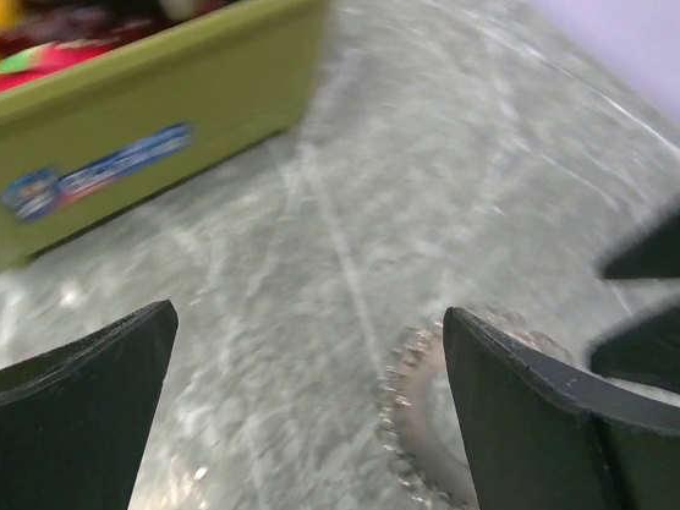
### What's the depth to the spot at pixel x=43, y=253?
36.1 centimetres

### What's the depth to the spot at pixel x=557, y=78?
54.1 centimetres

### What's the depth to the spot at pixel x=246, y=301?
37.0 centimetres

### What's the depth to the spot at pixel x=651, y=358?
19.8 centimetres

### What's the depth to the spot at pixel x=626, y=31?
56.7 centimetres

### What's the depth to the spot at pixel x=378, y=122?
47.1 centimetres

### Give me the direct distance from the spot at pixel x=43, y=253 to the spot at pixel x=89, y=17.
18.5 centimetres

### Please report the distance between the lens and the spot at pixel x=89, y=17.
36.0 centimetres

